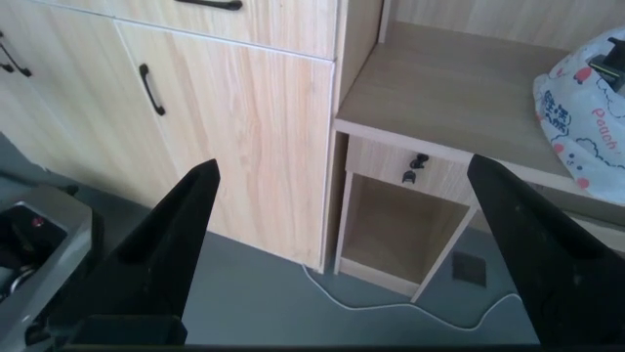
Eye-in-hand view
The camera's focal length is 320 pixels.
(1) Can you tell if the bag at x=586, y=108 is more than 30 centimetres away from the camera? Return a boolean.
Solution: true
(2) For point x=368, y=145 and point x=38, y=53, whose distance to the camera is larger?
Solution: point x=38, y=53
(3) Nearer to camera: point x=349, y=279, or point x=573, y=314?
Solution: point x=573, y=314
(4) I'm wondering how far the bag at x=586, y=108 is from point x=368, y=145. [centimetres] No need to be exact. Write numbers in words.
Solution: thirty-three centimetres
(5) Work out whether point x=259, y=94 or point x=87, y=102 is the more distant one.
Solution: point x=87, y=102
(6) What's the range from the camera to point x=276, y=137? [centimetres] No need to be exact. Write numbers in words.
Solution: sixty-five centimetres
